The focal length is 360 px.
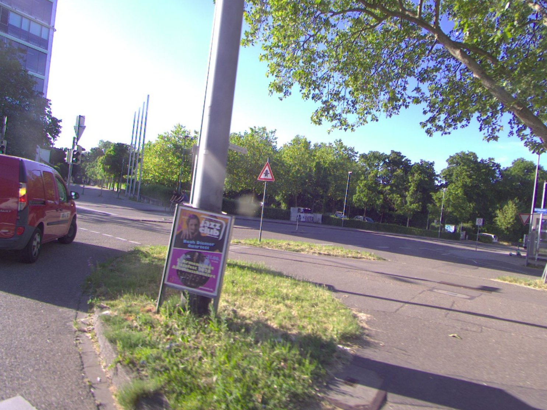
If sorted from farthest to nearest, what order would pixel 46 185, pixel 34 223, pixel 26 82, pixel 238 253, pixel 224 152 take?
pixel 26 82 > pixel 238 253 > pixel 46 185 > pixel 34 223 > pixel 224 152

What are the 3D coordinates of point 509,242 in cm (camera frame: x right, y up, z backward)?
(4094, -621, -6101)

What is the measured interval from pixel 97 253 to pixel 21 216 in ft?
9.02

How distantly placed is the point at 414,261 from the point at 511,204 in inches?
2177

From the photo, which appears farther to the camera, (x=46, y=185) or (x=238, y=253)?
(x=238, y=253)

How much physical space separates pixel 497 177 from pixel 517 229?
38.2 feet

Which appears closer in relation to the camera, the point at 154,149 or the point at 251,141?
the point at 251,141

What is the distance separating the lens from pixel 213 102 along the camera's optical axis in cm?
402

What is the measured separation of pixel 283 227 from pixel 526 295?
21257mm

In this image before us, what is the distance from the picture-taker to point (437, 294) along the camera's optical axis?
25.0ft

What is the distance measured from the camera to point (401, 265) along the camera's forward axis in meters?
14.0

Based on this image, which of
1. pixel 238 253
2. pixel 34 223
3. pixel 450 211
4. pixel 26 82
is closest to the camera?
pixel 34 223

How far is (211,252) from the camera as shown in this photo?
12.9 ft

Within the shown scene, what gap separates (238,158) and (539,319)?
46164 millimetres

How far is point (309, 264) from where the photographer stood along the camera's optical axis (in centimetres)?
1031

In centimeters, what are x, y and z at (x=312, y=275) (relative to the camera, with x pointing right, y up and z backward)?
(93, -163, -866)

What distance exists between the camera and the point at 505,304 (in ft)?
24.1

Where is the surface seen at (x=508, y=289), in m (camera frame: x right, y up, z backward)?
(6.46, -2.24, -9.68)

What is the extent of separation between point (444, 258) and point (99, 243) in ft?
62.7

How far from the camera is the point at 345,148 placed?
61673 mm

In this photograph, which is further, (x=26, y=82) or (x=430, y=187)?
(x=430, y=187)

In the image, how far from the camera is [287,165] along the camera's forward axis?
61867 mm

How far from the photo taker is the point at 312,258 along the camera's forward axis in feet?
40.3
